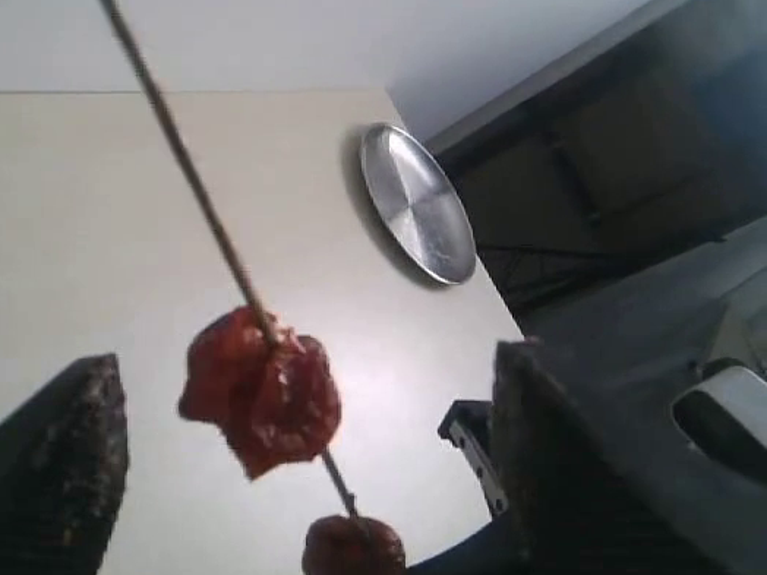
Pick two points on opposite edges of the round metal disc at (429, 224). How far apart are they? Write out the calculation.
Physical size ≈ 19.7 cm
Edges: (371, 127), (463, 280)
Apparent size = √((463 − 371)² + (280 − 127)²) = 179 px
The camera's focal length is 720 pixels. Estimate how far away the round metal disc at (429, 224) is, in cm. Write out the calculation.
Depth = focal length × physical size / apparent size = 720 × 19.7 / 179 = 79.2 cm
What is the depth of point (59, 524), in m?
0.092
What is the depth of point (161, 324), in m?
0.460
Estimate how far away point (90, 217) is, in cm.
45.8
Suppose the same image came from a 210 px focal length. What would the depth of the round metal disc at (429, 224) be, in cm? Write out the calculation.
Depth = focal length × physical size / apparent size = 210 × 19.7 / 179 = 23.1 cm
